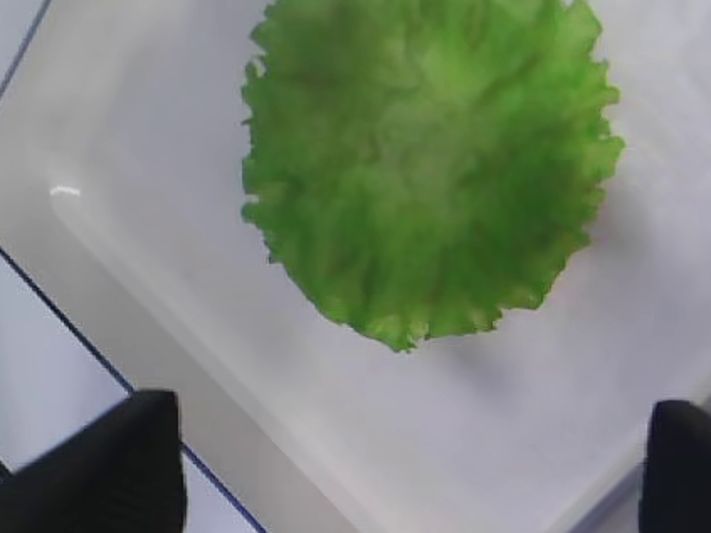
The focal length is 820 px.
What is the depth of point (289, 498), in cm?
27.9
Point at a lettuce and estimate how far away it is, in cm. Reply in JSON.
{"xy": [426, 93], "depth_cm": 22.9}
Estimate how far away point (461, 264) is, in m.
0.23
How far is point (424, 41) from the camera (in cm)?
22.7
